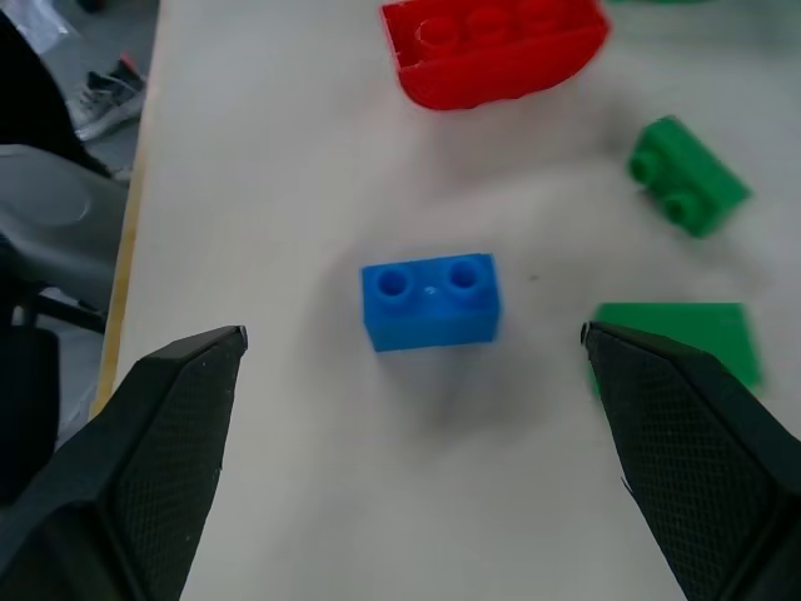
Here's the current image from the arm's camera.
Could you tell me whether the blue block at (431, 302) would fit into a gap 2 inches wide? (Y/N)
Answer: Y.
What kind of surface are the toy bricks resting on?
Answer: A white tabletop
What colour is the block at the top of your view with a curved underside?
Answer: Red
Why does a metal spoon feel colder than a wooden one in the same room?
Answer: Metal conducts heat away from your hand faster than wood does.
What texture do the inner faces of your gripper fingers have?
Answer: A fine grid-like texture
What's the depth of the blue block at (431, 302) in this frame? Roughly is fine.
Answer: It's about 4 inches away.
